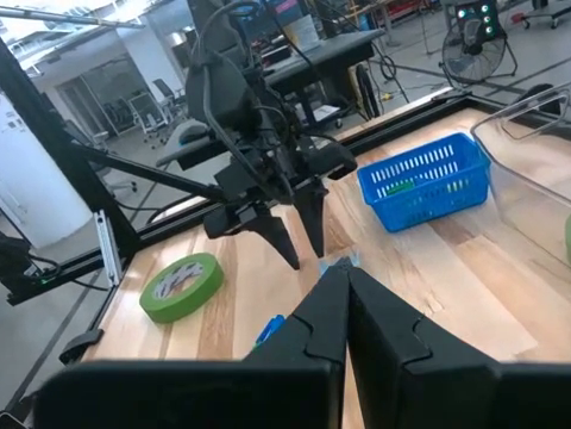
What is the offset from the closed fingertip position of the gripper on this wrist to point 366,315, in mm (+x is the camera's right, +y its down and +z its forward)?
(-1, 1, -33)

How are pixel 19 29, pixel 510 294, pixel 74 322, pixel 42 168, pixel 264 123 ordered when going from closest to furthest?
pixel 510 294 → pixel 264 123 → pixel 74 322 → pixel 42 168 → pixel 19 29

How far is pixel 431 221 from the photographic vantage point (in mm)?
462

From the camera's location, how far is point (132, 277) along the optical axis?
27.39 inches

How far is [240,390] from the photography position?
3.4 centimetres

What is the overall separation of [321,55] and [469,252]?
3.070 ft

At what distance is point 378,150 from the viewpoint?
721 mm

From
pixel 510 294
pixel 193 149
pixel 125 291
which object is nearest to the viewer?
pixel 510 294

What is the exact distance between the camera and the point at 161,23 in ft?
14.374

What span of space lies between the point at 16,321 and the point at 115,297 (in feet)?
9.440

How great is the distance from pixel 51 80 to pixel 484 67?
4463 millimetres

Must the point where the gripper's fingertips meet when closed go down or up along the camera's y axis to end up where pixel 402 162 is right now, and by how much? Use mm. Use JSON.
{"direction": "up", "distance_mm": 93}

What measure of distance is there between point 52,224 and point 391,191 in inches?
161.11

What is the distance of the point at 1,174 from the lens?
3.615 m

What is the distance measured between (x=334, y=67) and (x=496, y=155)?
740mm

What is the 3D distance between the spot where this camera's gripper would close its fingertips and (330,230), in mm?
443

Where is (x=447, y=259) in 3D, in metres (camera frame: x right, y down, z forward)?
(0.166, 0.046, 0.382)

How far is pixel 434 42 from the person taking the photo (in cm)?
425.2

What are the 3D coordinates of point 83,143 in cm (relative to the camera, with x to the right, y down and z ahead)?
(-36.7, -12.9, 72.1)

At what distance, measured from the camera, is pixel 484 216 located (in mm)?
421

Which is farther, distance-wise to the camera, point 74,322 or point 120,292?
point 74,322

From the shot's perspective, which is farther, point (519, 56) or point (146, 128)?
point (146, 128)

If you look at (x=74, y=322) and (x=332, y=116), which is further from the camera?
(x=332, y=116)

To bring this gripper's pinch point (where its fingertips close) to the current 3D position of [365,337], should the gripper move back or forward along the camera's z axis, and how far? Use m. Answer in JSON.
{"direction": "back", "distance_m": 0.032}

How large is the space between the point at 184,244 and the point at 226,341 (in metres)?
0.316

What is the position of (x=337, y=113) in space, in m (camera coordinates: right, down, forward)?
(0.463, -0.894, 3.396)

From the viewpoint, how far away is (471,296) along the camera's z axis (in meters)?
0.328
